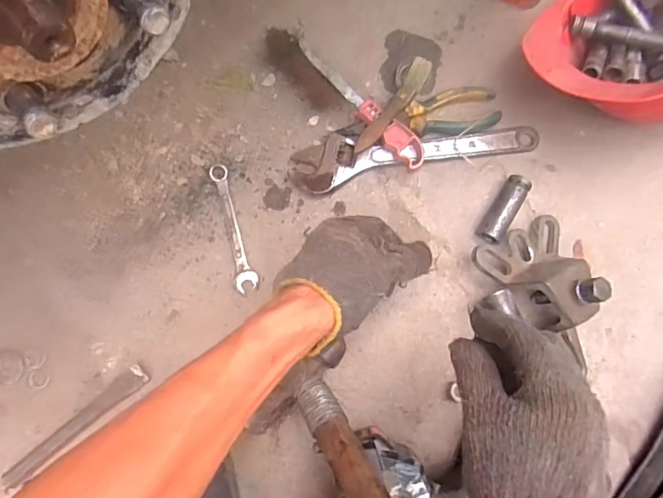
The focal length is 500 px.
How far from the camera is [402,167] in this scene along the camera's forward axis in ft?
1.88

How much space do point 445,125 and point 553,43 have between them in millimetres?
138

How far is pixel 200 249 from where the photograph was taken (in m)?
0.56

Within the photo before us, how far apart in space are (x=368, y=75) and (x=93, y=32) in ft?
1.37

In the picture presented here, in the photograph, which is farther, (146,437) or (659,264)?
(659,264)

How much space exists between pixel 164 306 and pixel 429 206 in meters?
0.31

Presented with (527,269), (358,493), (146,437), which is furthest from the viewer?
(527,269)

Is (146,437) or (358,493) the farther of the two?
(358,493)

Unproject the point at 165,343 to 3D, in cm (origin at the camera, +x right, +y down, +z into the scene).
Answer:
(-17.7, 10.0, 54.3)

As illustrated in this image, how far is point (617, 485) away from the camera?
1.739ft

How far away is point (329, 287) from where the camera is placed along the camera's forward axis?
1.230 feet

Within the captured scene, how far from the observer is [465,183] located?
569 millimetres

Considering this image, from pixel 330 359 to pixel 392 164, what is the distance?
0.747ft

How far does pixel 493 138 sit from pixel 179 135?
359 mm

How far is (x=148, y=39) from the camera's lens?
0.26m

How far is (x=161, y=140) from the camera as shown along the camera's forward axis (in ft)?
1.87

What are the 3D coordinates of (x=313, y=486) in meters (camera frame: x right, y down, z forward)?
(-0.019, 0.245, 0.532)

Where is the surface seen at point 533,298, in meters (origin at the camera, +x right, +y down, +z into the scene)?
(0.223, 0.054, 0.551)

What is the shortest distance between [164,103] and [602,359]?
1.873 feet

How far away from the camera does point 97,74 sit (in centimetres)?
25.2

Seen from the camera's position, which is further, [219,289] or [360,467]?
[219,289]

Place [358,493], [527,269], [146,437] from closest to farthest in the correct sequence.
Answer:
[146,437] < [358,493] < [527,269]

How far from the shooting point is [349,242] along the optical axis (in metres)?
0.41
